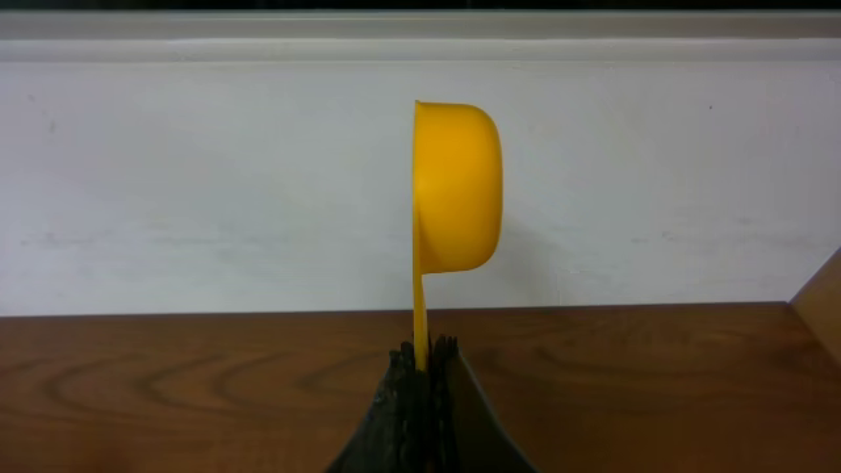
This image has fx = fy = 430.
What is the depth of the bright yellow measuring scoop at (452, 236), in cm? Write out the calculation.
True size ~ 2.2 cm
Edges: (413, 236), (497, 236)
Apparent size = 497 - 413 = 84 px
Distance from the camera = focal length * true size / apparent size = 430 * 2.2 / 84 = 11.3 cm
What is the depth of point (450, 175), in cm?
10.7
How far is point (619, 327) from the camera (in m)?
0.592
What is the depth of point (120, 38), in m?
0.356
